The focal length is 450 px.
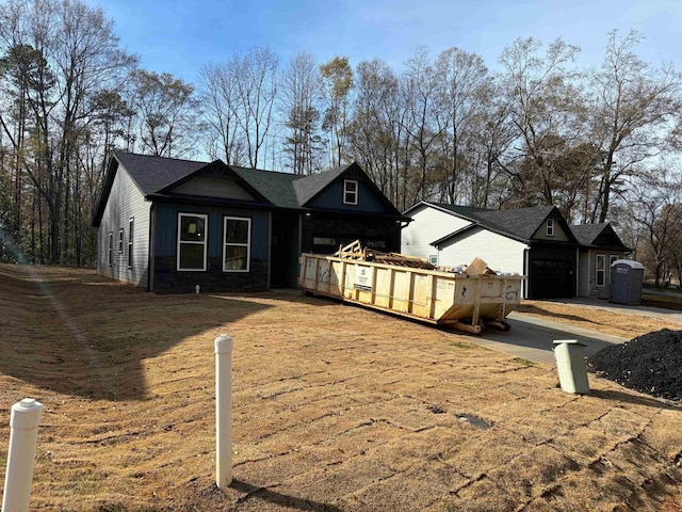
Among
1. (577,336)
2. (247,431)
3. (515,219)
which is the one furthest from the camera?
(515,219)

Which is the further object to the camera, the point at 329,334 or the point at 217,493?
the point at 329,334

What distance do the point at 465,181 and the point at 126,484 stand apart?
40936mm

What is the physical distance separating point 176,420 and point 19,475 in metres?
2.30

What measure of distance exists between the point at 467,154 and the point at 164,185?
99.0 ft

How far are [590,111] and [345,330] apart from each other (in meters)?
33.8

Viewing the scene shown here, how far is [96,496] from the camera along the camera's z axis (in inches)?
110

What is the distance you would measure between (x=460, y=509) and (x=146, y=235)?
14639 mm

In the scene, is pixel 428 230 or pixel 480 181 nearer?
pixel 428 230

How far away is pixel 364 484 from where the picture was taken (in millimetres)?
3219

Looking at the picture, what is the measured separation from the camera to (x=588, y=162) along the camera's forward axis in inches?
1379

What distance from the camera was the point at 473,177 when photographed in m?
41.0

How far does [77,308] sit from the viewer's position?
1197cm

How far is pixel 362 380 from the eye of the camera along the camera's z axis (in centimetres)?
579

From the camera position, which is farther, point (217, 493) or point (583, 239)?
point (583, 239)

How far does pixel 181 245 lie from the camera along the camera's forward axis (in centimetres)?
1530

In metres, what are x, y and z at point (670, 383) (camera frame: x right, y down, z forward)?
(4.65, 1.80, 6.41)

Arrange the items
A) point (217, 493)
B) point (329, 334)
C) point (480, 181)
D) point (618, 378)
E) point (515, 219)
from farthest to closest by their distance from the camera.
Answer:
point (480, 181) > point (515, 219) > point (329, 334) > point (618, 378) > point (217, 493)

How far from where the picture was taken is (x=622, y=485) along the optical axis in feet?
12.3

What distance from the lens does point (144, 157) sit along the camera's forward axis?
19.3 meters

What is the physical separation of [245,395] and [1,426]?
83.7 inches

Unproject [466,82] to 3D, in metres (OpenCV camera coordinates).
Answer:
(10.36, -14.33, 37.56)

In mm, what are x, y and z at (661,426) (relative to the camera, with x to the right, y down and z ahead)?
(3560, 1889, 5047)
